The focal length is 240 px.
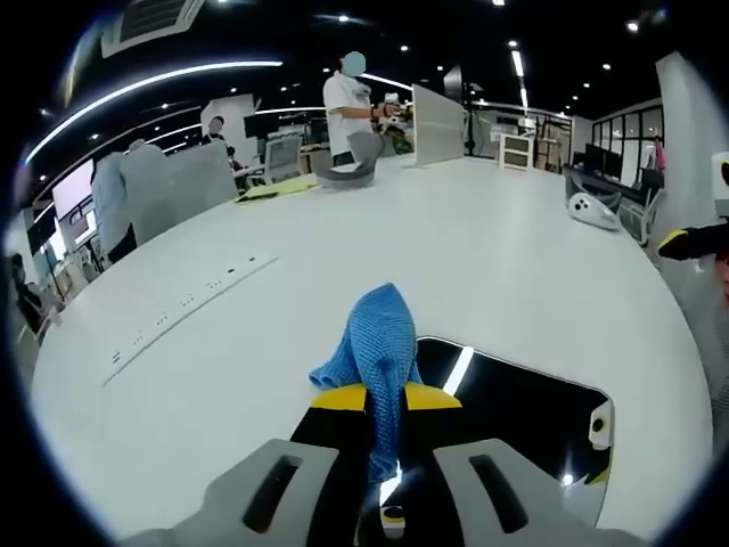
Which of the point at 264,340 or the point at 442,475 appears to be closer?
the point at 442,475

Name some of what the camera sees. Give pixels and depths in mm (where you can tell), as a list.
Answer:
- white table (456,251): 275 mm
- blue cloth (376,343): 116 mm
- mirror (518,393)

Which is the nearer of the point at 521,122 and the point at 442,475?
the point at 442,475

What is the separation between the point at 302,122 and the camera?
4683mm

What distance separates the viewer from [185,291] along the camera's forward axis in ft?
0.781

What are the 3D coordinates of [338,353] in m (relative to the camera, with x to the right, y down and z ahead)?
(-0.021, 0.040, 0.124)

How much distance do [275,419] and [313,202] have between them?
475 millimetres

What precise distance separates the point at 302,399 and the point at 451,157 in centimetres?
139.0

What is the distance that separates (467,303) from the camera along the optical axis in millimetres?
195

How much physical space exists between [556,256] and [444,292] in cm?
18.6

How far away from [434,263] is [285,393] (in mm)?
192

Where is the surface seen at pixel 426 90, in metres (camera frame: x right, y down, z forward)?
(0.208, -0.816, 0.791)

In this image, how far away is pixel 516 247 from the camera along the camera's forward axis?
27.6cm

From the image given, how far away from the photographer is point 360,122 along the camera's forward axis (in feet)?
4.322

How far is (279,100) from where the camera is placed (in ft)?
13.864

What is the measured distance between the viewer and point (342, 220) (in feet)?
1.262

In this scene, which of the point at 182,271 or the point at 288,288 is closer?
the point at 288,288

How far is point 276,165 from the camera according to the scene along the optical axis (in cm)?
209.1
